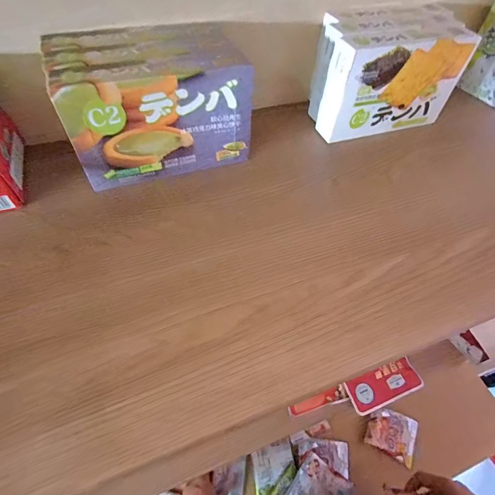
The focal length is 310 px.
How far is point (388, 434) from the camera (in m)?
0.753
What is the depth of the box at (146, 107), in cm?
27.7
